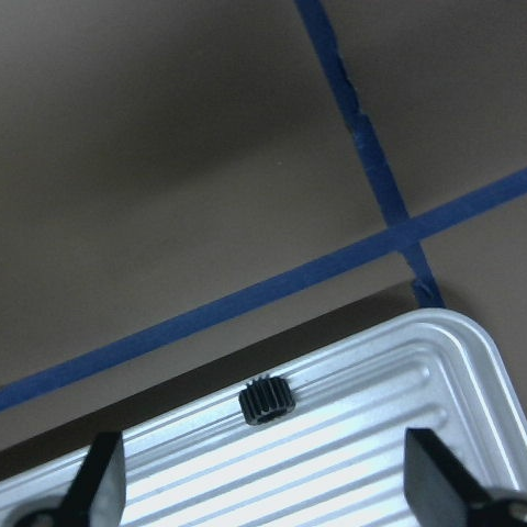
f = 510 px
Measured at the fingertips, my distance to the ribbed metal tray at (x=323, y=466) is 0.077m.
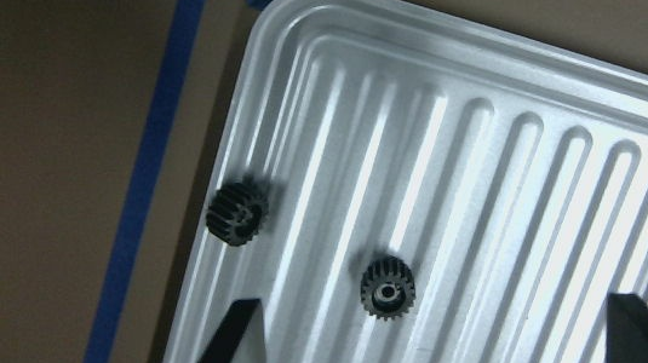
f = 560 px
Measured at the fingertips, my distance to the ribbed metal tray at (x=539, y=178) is 0.085m.
